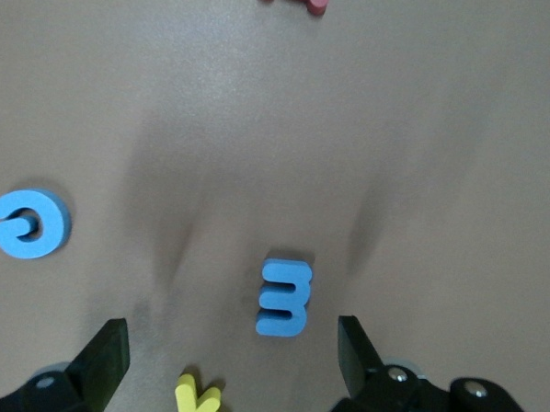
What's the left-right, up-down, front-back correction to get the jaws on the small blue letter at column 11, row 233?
Looks like 10.0 centimetres to the left, 4.2 centimetres up and 0.0 centimetres forward.
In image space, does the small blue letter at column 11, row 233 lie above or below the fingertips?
In the camera image, the small blue letter at column 11, row 233 is above the fingertips.
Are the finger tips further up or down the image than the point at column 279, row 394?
The finger tips are further up in the image.
